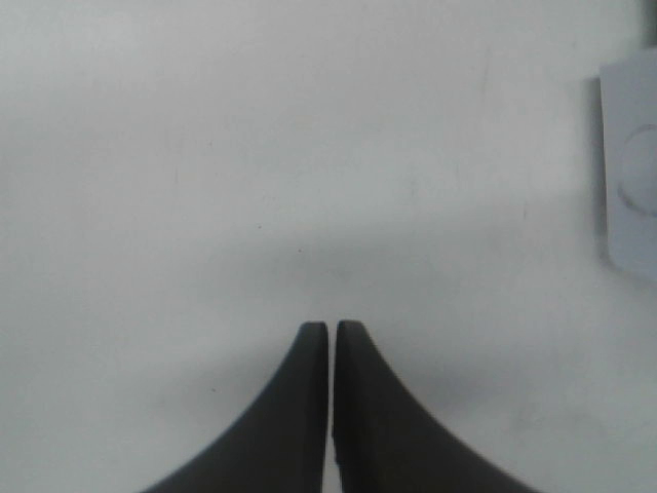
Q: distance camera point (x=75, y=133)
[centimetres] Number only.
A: 22.2
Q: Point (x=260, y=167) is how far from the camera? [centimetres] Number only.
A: 23.6
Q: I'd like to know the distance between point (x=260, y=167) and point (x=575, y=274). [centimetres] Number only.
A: 17.2
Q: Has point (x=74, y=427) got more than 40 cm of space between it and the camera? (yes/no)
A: no
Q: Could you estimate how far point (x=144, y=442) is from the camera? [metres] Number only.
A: 0.247
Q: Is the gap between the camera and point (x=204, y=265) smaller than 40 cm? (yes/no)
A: yes
